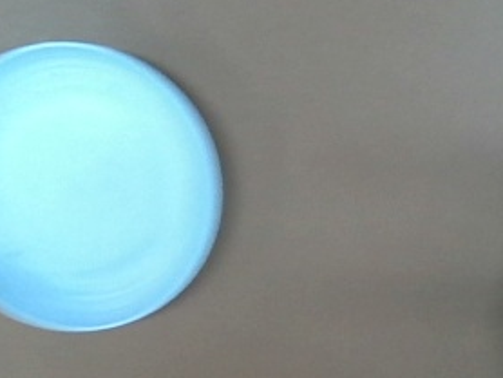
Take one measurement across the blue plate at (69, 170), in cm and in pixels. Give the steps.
True size ≈ 19.7 cm
Edge pixels: (71, 44), (71, 330)
Size in the image = 330 − 44 = 286 px
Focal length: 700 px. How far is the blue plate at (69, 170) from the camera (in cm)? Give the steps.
Distance from the camera = focal length × true size / size in the image = 700 × 19.7 / 286 = 48.2 cm
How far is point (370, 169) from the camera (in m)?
0.501
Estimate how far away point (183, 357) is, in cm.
53.3
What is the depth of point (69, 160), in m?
0.491
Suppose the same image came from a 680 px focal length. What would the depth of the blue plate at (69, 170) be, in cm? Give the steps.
Distance from the camera = focal length × true size / size in the image = 680 × 19.7 / 286 = 46.8 cm
